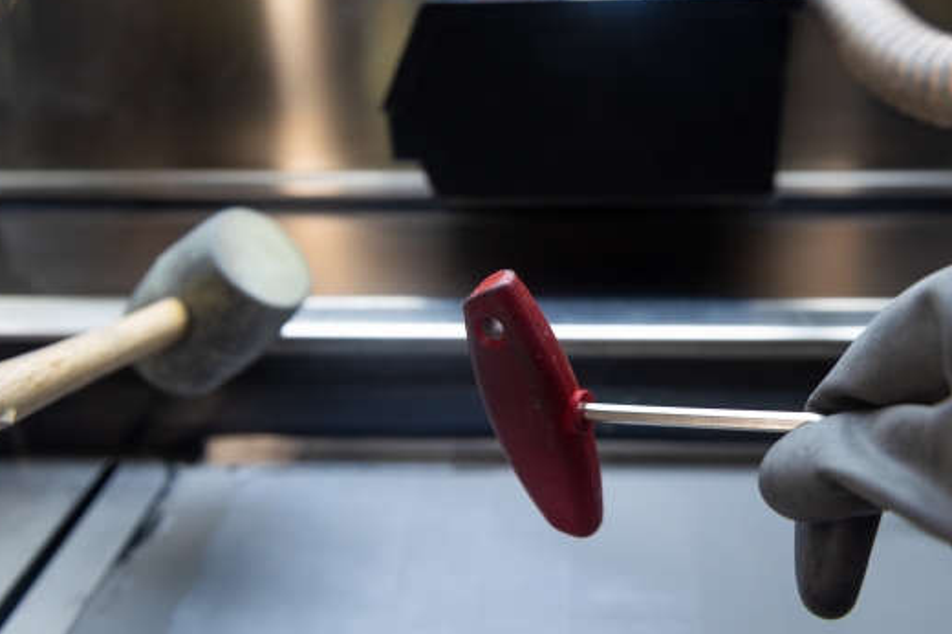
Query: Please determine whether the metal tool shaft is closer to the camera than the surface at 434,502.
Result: Yes.
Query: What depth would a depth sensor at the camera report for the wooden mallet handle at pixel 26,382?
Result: Approximately 14.1 inches.
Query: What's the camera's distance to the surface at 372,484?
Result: Approximately 19.3 inches.
